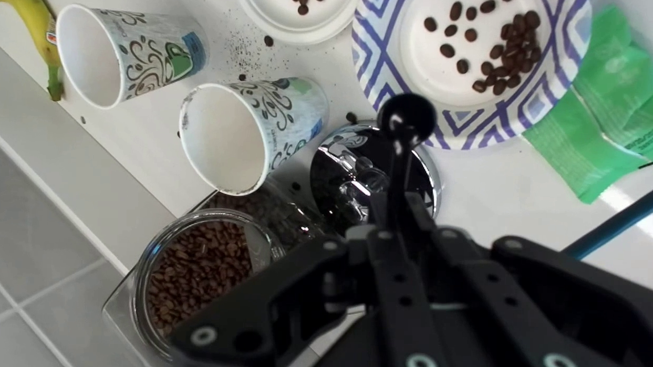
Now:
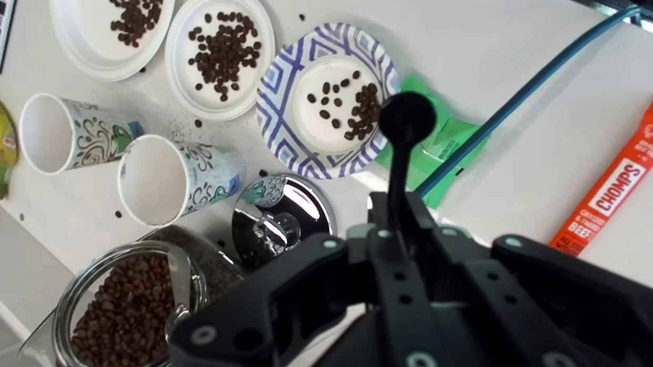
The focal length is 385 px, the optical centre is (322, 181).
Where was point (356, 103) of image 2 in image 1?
[501, 40]
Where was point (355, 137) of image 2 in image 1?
[489, 89]
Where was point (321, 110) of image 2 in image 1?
[443, 44]
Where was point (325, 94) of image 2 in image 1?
[453, 20]
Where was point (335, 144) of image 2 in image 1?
[458, 94]
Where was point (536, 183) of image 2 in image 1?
out of view
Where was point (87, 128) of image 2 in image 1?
[136, 54]
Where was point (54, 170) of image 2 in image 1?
[107, 104]
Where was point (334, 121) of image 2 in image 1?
[461, 63]
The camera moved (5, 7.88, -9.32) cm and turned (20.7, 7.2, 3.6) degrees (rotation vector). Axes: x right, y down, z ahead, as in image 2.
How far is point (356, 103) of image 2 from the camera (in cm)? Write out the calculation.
Match in image 1: (501, 40)
Lens distortion: small
Corrected for the turn = (501, 40) rotated by (-20.7, -7.2, -3.6) degrees = (432, 180)
Parallax in y = 180 - 103 = 77 px
Pixels from centre = 180 - 181 = -1 px
Depth = (focal length * move down - pixels from centre * move ahead) / parallax = (385 * 7.88 - (-1) * (-9.32)) / 77 = (3033.8 - 9.32) / 77 = 3024.48 / 77 = 39.3 cm
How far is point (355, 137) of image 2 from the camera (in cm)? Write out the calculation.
Match in image 1: (489, 89)
Lens distortion: small
Corrected for the turn = (489, 89) rotated by (-20.7, -7.2, -3.6) degrees = (429, 223)
Parallax in y = 223 - 137 = 86 px
Pixels from centre = 223 - 181 = 42 px
Depth = (focal length * move down - pixels from centre * move ahead) / parallax = (385 * 7.88 - 42 * (-9.32)) / 86 = (3033.8 - (-391.44)) / 86 = 3425.24 / 86 = 39.8 cm
